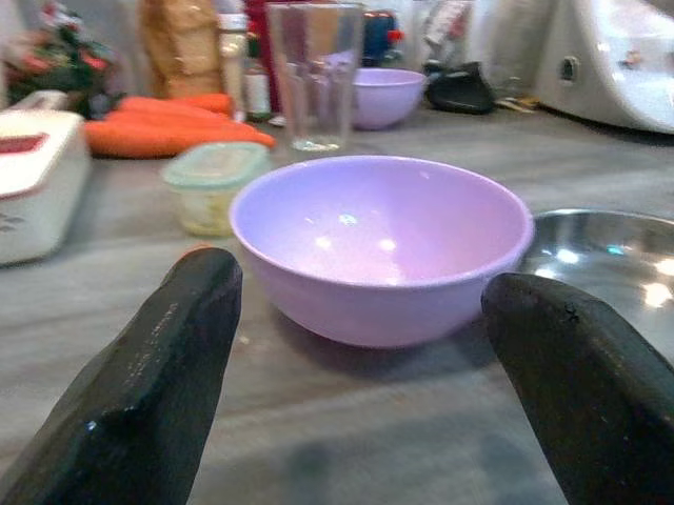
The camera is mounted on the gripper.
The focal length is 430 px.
Query: Depth of pixel (185, 200) from the viewer? I need it in inches. Roughly is fine.
Result: 11
Query: Measured from the camera, is pixel (237, 294) farther than pixel (381, 361)? (Y/N)
Result: N
Query: Please tell me whether pixel (388, 330) or pixel (154, 374) is farther from the camera.
Result: pixel (388, 330)
Query: Report the depth value at pixel (454, 15). I need it in inches. Roughly is fine.
Result: 25
Query: Give me the range from the camera to pixel (116, 83). I need it in inches. Roughly is fine.
Result: 22
Query: Estimate how far pixel (185, 200) lies from pixel (154, 374) in the physical scene. I need it in inches. Roughly is fine.
Result: 10
